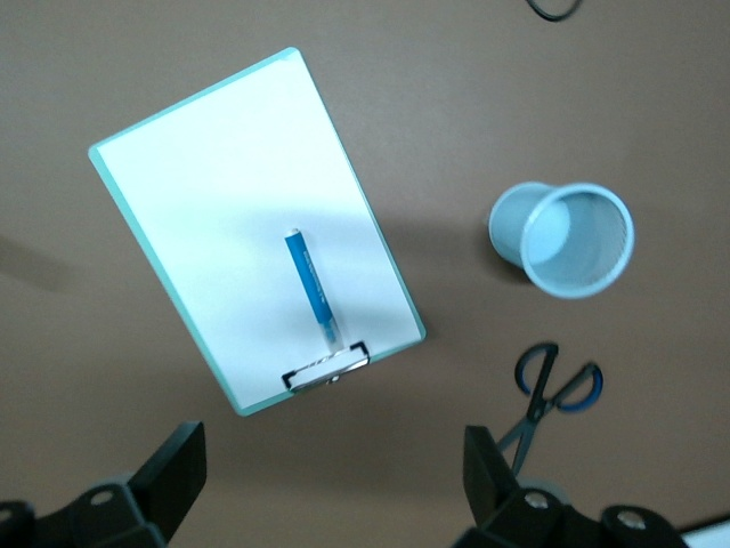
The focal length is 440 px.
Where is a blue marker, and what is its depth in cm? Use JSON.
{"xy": [294, 240], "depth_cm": 42.4}
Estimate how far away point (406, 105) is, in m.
0.414
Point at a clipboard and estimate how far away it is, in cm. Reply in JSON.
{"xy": [242, 164], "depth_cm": 42.2}
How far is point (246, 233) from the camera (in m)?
0.436
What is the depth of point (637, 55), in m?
0.407
